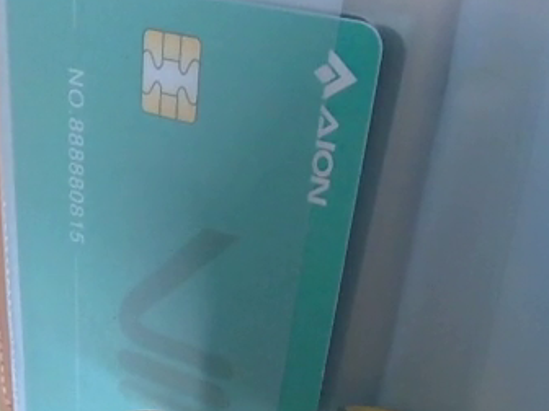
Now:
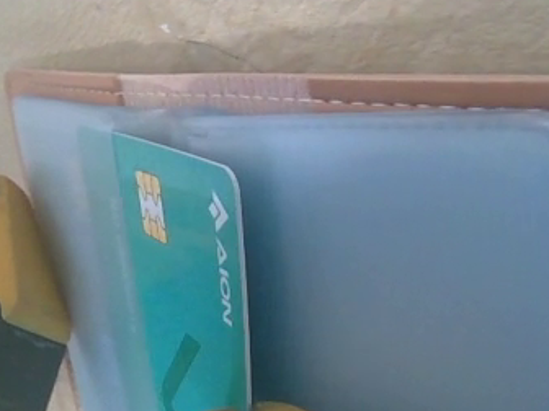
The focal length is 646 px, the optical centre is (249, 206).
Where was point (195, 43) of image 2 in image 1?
out of view
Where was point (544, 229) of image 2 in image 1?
out of view
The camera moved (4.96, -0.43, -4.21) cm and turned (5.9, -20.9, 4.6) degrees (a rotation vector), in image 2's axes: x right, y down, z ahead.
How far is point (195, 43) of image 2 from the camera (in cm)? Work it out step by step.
In image 1: out of view, so can't triangulate
Estimated depth ~ 10.8 cm
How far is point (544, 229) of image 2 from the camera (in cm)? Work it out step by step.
In image 1: out of view, so can't triangulate
Estimated depth ~ 6.8 cm
